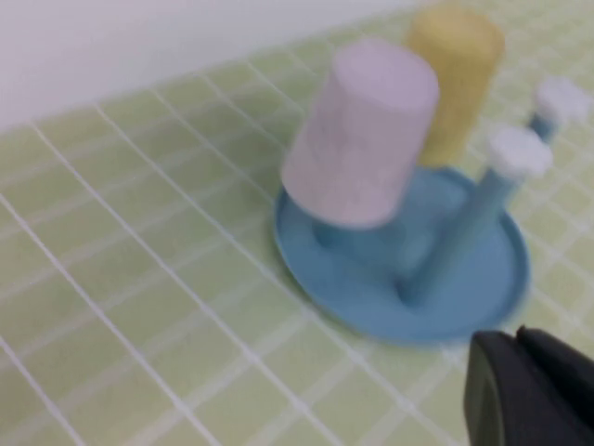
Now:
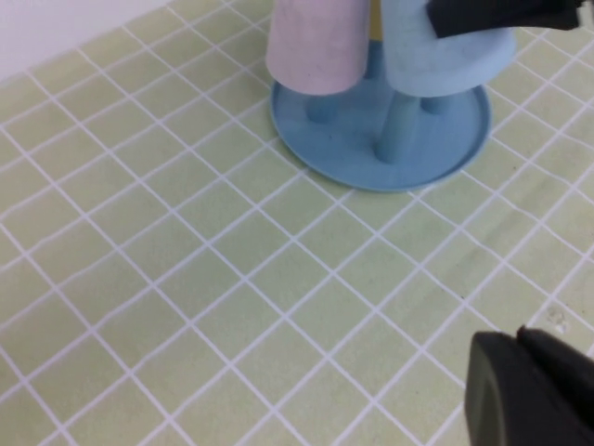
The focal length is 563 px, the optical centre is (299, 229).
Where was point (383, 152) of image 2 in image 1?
[409, 293]
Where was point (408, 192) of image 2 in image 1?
[439, 347]
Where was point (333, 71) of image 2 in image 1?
[366, 194]
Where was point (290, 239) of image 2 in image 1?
[294, 403]
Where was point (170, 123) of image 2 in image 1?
[145, 231]
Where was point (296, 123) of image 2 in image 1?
[302, 245]
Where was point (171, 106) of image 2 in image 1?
[148, 210]
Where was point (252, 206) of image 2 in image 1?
[244, 353]
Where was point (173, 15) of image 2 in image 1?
[159, 103]
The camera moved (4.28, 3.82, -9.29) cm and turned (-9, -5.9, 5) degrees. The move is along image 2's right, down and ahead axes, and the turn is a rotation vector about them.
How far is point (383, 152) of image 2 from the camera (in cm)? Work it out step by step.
Match in image 1: (409, 293)
Lens distortion: small
Corrected for the turn = (409, 293) rotated by (9, 5.9, -5) degrees = (472, 192)
Shift in x = 472 - 383 = 89 px
Pixels from centre = 472 - 299 = 173 px
Depth = (focal length × move right - pixels from centre × move ahead) / shift = (563 × 4.28 - 173 × (-9.29)) / 89 = (2409.64 - (-1607.17)) / 89 = 4016.81 / 89 = 45.1 cm
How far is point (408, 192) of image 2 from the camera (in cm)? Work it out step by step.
Match in image 1: (439, 347)
Lens distortion: small
Corrected for the turn = (439, 347) rotated by (9, 5.9, -5) degrees = (505, 244)
Shift in x = 505 - 408 = 97 px
Pixels from centre = 505 - 299 = 206 px
Depth = (focal length × move right - pixels from centre × move ahead) / shift = (563 × 4.28 - 206 × (-9.29)) / 97 = (2409.64 - (-1913.74)) / 97 = 4323.38 / 97 = 44.6 cm
